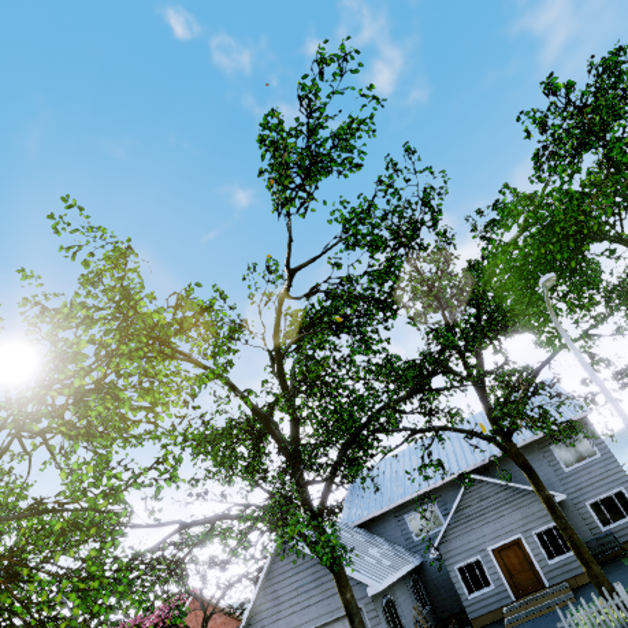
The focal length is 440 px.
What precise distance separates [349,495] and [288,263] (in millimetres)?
21721

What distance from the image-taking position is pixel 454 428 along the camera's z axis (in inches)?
655

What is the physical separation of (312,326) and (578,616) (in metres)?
12.7

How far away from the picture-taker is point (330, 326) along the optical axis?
15981 millimetres

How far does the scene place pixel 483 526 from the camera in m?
20.7

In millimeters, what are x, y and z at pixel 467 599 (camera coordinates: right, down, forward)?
(7159, 13173, 20047)

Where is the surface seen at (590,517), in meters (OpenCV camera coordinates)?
(14.00, 10.25, 21.38)

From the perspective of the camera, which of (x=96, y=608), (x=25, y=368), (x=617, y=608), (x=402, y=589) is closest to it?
(x=25, y=368)

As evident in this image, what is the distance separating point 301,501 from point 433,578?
44.2ft

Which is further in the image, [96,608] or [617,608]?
[617,608]

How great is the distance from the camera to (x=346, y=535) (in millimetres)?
23246

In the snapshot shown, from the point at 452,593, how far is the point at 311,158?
23.5m

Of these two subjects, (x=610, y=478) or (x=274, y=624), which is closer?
(x=274, y=624)

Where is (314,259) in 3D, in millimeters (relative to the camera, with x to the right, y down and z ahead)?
(56, -1535, 12159)

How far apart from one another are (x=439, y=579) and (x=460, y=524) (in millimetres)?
4476

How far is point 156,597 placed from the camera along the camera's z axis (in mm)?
11595

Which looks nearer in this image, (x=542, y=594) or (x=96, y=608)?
(x=96, y=608)

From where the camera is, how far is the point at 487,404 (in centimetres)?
1777

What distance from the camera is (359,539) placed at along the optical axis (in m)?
23.3

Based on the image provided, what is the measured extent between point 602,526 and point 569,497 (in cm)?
181

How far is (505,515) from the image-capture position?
20.5m

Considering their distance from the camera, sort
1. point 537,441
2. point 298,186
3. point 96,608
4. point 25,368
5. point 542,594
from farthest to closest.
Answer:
point 537,441, point 542,594, point 298,186, point 96,608, point 25,368

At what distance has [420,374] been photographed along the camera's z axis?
20434 millimetres
